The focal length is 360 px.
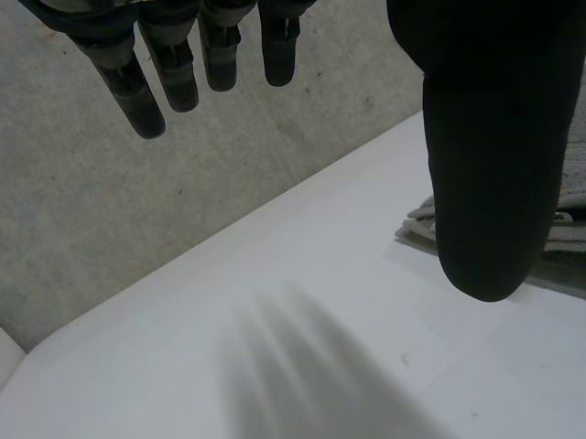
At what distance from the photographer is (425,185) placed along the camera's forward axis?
422 millimetres

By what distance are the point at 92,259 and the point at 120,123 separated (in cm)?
23.8

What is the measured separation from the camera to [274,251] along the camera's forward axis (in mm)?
460

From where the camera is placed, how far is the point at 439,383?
0.615 feet

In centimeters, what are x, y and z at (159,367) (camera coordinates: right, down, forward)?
(-12.9, 14.0, 34.4)

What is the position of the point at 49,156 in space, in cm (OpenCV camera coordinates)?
(-39.2, -10.6, 57.2)

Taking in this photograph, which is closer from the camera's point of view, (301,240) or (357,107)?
(301,240)

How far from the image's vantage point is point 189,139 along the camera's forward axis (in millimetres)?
640

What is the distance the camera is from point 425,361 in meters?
0.204

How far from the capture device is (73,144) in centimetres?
58.0

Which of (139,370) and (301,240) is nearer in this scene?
(139,370)

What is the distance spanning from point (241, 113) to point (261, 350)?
48.9cm

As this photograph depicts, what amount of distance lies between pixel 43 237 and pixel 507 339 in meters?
0.662

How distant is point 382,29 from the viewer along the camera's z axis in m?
0.731

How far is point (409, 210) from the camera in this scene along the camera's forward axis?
381 mm

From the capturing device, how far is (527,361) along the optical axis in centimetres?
17.6

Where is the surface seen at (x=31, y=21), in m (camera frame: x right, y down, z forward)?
(-0.393, -0.302, 0.534)

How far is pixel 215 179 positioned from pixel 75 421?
16.99 inches

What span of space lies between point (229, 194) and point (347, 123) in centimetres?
28.3

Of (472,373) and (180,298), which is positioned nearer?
(472,373)

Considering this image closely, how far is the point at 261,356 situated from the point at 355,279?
10.2 cm

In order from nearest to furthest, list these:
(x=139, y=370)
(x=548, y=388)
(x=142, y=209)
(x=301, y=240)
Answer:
1. (x=548, y=388)
2. (x=139, y=370)
3. (x=301, y=240)
4. (x=142, y=209)

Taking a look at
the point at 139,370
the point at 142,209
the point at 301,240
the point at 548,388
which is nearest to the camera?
the point at 548,388
